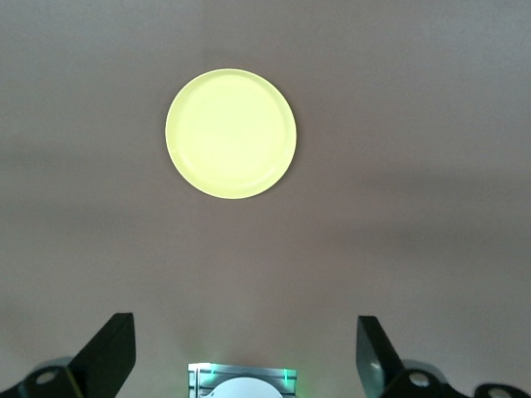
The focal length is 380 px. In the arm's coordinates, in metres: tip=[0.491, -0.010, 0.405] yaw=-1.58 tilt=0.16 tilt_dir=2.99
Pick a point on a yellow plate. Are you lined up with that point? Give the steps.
Yellow plate: pixel (231, 134)
Going straight down, the gripper lands at: (270, 152)
Gap right in the picture ≈ -0.056 m
Gap up in the picture ≈ 0.027 m
Picture right, in the arm's axes = (cos(yaw), sin(yaw)) = (cos(-1.58), sin(-1.58)) = (-0.009, -1.000)
Picture up, in the arm's axes = (-sin(yaw), cos(yaw)) = (1.000, -0.009)
Move = gap right × picture right + gap up × picture up = -0.056 × (-0.009, -1.000) + 0.027 × (1.000, -0.009) = (0.028, 0.056) m
Goal = tip + move = (0.491, -0.010) + (0.028, 0.056) = (0.519, 0.046) m
Distance to move = √(0.028² + 0.056²) = 0.063 m
Lined up (within 0.02 m)? 0.063 ≥ 0.02, so no
